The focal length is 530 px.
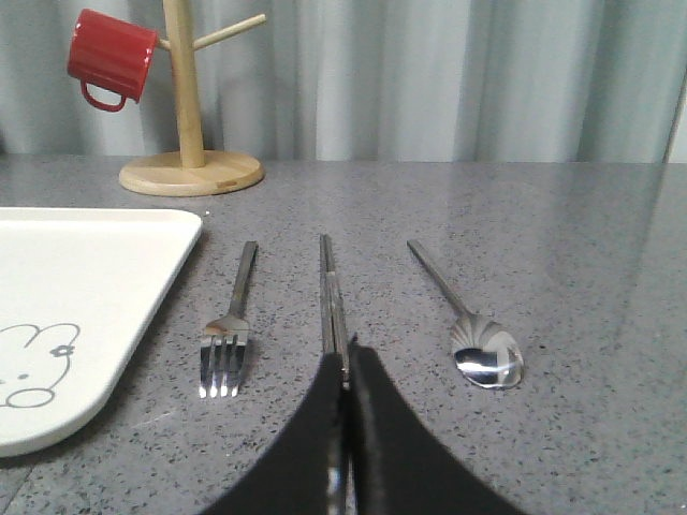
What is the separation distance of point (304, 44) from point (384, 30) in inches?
3.71

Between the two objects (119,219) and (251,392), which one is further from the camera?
(119,219)

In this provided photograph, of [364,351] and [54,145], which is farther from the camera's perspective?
[54,145]

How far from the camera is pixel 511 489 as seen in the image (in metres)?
0.207

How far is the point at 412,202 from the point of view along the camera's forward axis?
1.708ft

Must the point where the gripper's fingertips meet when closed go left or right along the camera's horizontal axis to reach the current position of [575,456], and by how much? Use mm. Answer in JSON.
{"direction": "right", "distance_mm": 95}

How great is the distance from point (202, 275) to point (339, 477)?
0.311 metres

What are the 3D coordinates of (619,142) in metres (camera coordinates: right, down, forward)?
(0.350, -0.129, 0.667)

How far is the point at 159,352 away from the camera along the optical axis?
284mm

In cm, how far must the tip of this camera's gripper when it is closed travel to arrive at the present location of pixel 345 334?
18.1

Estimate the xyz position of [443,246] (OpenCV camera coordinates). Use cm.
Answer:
(8.3, 0.1, 42.2)

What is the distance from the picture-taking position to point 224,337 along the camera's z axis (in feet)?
0.876

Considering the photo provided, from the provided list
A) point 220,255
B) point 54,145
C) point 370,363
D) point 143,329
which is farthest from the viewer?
point 54,145

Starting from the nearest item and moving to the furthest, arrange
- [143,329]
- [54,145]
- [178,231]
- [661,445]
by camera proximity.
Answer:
[661,445]
[143,329]
[178,231]
[54,145]

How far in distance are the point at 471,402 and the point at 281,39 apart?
1.638 feet

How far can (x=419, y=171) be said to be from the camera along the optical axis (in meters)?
0.624

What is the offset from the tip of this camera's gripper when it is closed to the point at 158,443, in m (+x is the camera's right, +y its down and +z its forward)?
(-0.080, 0.052, 0.108)

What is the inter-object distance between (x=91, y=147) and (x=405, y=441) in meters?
0.692

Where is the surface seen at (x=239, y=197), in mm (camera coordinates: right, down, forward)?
(-99, -46, 520)

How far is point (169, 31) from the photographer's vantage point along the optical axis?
1.691 ft

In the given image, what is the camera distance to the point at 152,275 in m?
0.362

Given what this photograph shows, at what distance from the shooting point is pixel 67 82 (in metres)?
0.646

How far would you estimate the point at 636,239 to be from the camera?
0.442 m

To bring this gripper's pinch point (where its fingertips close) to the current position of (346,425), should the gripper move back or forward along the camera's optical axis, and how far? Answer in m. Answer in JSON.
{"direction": "back", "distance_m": 0.030}

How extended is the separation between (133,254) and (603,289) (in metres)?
0.333

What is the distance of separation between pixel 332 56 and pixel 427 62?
11.2 cm
